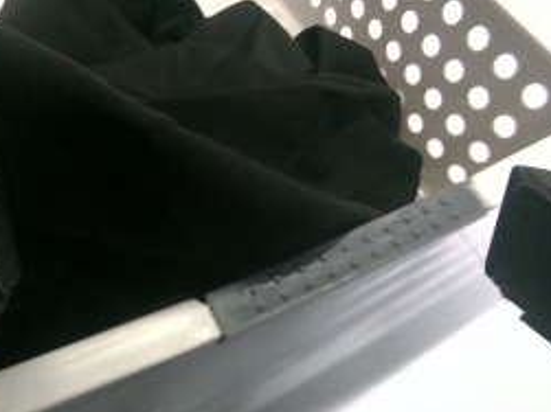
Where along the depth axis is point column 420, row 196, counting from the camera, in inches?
roughly 9.1 inches
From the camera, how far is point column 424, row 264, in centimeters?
roughly 21.7 centimeters
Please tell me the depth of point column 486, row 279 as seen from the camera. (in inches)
roughly 8.6 inches
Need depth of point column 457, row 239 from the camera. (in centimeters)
roughly 22.6 centimeters
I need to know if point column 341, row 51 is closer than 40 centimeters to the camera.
yes
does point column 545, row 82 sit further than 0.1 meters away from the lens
yes
